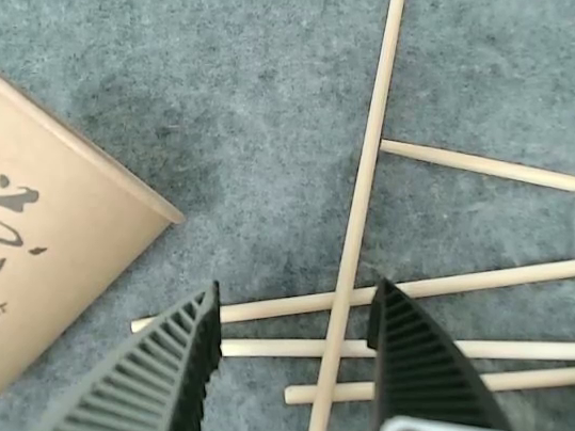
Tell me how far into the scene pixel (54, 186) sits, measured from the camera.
119 millimetres
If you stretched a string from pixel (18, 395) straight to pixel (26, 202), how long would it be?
87 millimetres
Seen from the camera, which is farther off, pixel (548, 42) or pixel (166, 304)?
pixel (548, 42)
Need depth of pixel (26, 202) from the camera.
119 millimetres
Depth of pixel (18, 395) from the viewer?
167 millimetres
